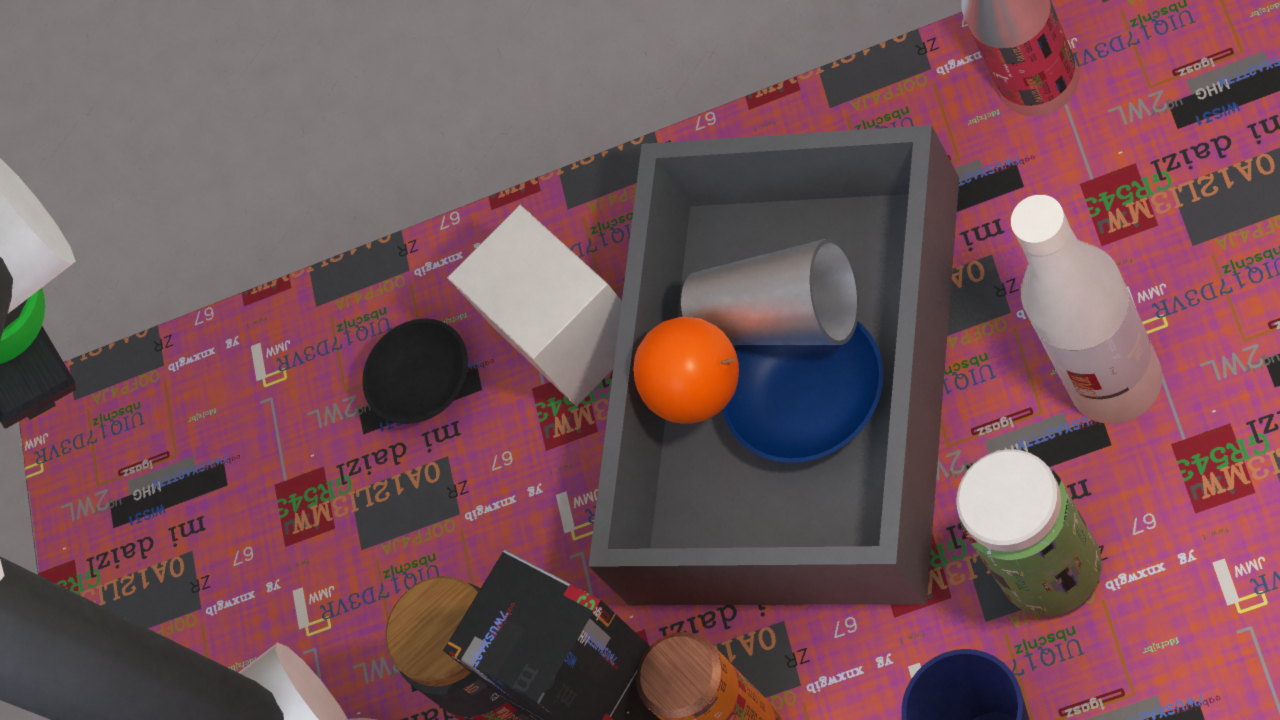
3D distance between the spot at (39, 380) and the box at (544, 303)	0.35 m
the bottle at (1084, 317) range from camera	1.64 m
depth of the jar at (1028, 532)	1.62 m
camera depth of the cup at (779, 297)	1.78 m
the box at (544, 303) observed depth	1.85 m
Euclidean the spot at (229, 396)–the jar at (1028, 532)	0.65 m
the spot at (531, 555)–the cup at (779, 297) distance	0.25 m
